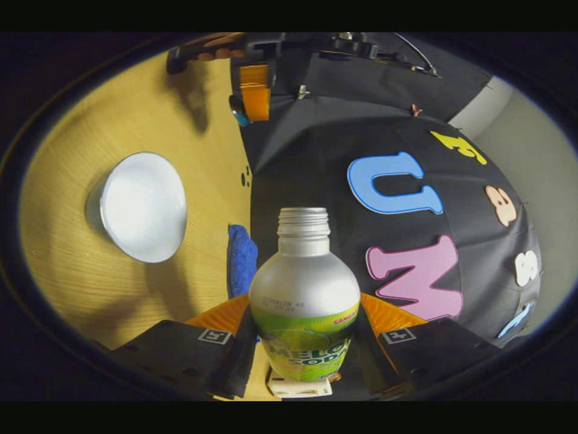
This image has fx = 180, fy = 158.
Query: Is the green label seen at (306, 342) more distant from the camera than 40mm? Yes or no?
Result: yes
Query: What is the depth value of the surface at (182, 306)? Reply in plain English.
Result: The z-distance from the camera to the surface at (182, 306) is 146mm.
Query: So how far away from us is the surface at (384, 212) in this picture? Reply in plain English.
Result: The range from the camera to the surface at (384, 212) is 473mm.
Query: Can you tell if the surface at (233, 235) is closer to the camera than the surface at (369, 315)? Yes or no?
Result: no
Query: At what distance from the camera does the surface at (291, 314) appear? Reply in plain English.
Result: Relative to the camera, the surface at (291, 314) sits at a depth of 79mm.
Query: Order the surface at (178, 317) and the surface at (272, 325) by distance to the camera: which is closest? Reply in plain English.
Result: In the comparison between the surface at (178, 317) and the surface at (272, 325), the closer to the camera is the surface at (272, 325).
